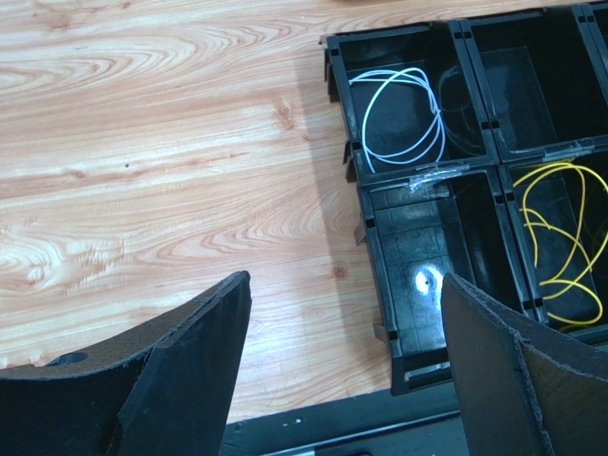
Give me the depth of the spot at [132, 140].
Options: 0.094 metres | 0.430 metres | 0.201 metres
0.430 metres

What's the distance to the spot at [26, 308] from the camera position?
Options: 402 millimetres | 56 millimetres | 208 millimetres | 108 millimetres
402 millimetres

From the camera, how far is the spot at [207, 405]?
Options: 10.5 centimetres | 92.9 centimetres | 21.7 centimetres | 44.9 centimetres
10.5 centimetres

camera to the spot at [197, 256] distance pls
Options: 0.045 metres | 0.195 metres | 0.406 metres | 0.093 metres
0.406 metres

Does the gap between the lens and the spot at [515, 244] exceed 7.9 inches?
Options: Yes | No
Yes

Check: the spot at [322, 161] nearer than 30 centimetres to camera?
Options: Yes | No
No

